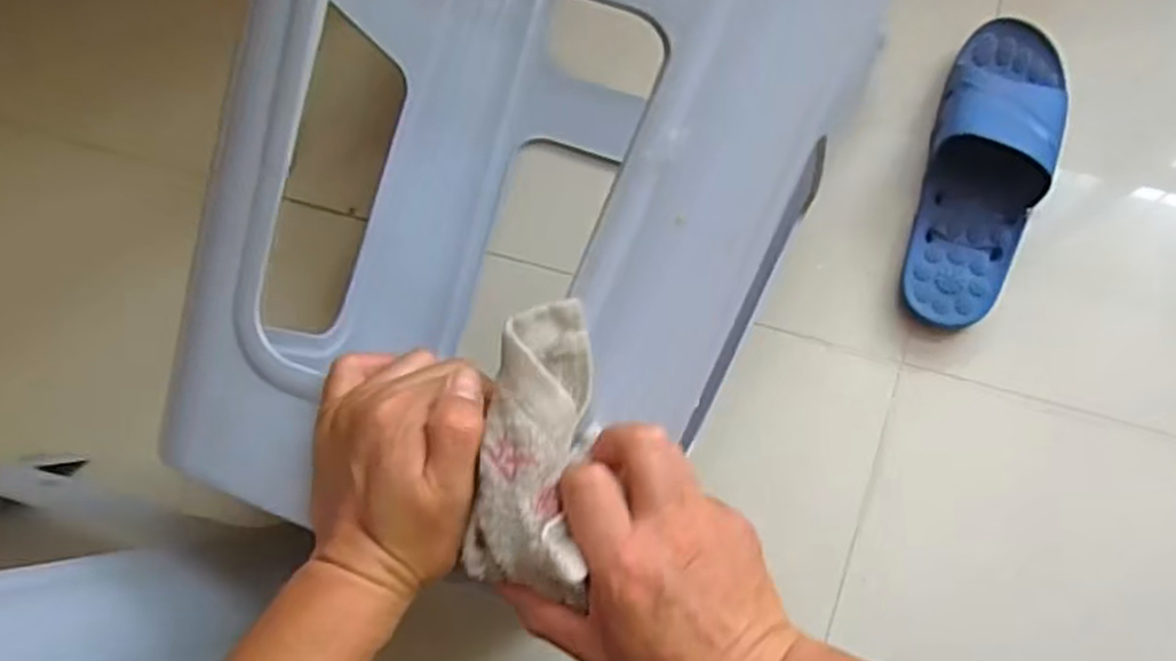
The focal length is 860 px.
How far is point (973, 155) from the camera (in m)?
0.68
